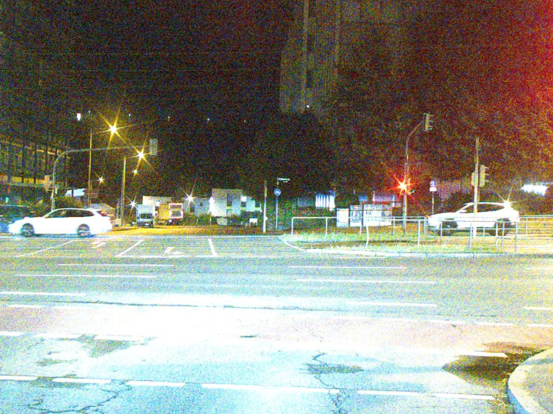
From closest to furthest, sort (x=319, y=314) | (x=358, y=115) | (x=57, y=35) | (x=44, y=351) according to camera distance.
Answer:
(x=44, y=351) → (x=319, y=314) → (x=358, y=115) → (x=57, y=35)

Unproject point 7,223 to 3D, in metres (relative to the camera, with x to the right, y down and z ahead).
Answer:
(-12.81, 0.74, 37.26)

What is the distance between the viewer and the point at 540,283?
16.9 m

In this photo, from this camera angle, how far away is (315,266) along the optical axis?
20.3 metres

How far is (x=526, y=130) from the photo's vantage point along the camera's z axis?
50836 mm

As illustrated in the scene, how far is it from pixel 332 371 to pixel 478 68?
4834cm

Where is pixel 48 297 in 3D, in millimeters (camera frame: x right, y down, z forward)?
(-3799, 1443, 13066)

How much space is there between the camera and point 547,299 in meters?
14.4

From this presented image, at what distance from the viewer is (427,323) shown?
11.2 m

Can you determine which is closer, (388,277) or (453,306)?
(453,306)

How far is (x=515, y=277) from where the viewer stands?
18006 millimetres

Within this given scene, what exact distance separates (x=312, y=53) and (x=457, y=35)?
2407 cm

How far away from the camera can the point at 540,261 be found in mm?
21839

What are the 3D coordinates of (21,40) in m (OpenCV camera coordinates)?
(-20.66, -12.89, 63.39)

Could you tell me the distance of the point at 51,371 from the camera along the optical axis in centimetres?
738

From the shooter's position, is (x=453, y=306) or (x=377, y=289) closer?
(x=453, y=306)

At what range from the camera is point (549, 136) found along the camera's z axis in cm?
5090

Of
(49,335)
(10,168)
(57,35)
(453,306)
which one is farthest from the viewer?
(57,35)

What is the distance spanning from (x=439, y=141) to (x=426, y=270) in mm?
44653

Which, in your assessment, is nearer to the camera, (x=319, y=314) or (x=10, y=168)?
(x=319, y=314)

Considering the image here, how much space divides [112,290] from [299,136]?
148 ft

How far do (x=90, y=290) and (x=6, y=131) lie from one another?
4719 centimetres

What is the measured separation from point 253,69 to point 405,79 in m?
28.3
